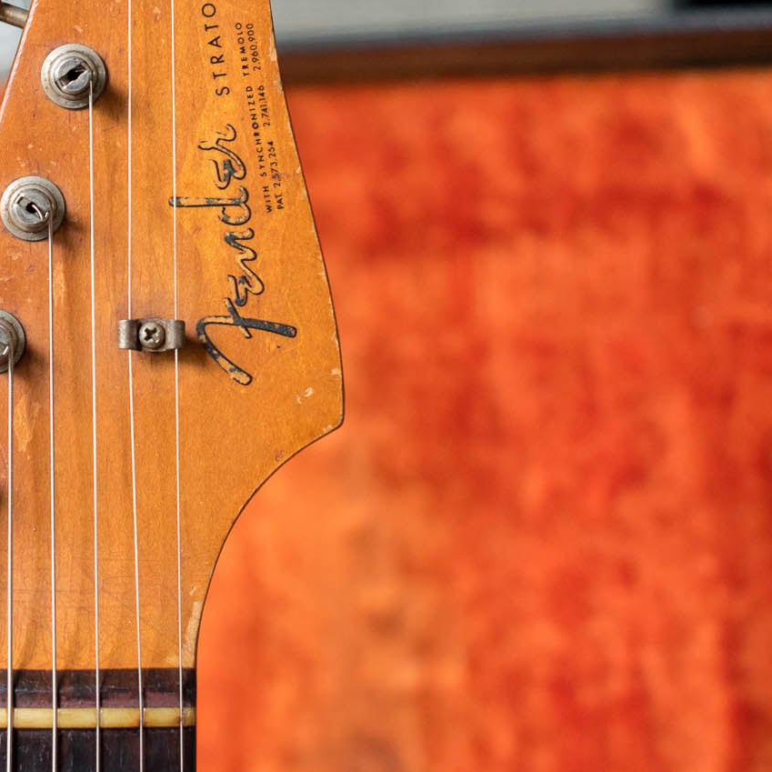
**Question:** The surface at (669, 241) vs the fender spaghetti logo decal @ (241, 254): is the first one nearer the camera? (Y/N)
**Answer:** N

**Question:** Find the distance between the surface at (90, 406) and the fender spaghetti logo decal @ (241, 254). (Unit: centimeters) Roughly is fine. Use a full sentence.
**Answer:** The distance of the surface at (90, 406) from the fender spaghetti logo decal @ (241, 254) is about 4 cm.

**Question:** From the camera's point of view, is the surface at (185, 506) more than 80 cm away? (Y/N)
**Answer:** N

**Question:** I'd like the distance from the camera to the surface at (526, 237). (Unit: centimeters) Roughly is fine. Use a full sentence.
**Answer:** The distance between the lens and the surface at (526, 237) is 56 cm.

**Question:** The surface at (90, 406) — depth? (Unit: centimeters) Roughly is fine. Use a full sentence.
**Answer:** The camera is separated from the surface at (90, 406) by 42 cm.

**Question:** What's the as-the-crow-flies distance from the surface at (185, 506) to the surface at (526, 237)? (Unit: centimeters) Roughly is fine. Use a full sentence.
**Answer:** The distance from the surface at (185, 506) to the surface at (526, 237) is 16 cm.

